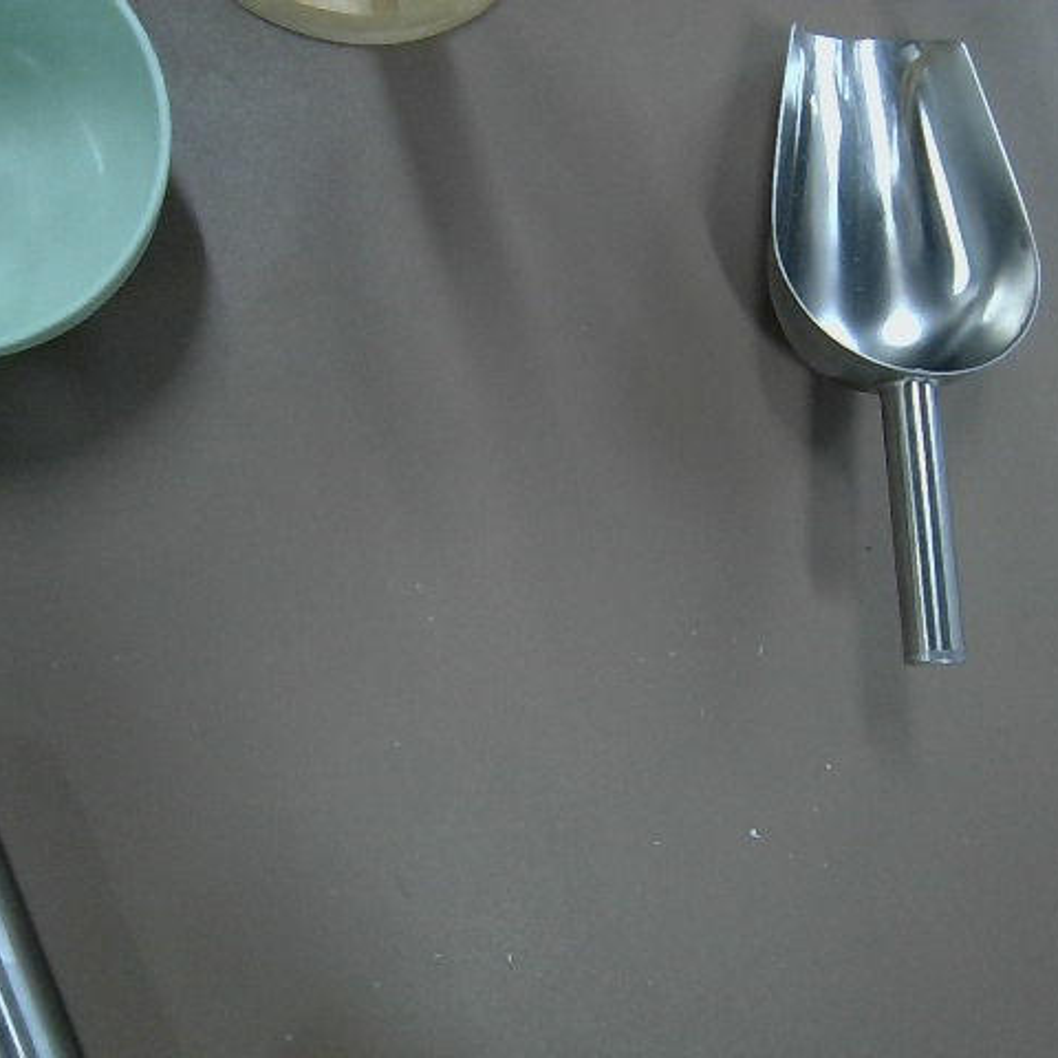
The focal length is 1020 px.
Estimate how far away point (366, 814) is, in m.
0.346
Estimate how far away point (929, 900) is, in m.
0.375
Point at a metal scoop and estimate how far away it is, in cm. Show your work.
Pixel: (902, 263)
Edge pixels: (791, 342), (1005, 350)
Apparent span = √((1005 - 791)² + (350 - 342)²) = 214 px
Physical span ≈ 7.2 cm
Depth = focal length × physical span / apparent span = 1020 × 7.2 / 214 = 34.3 cm
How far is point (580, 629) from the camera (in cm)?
36.1
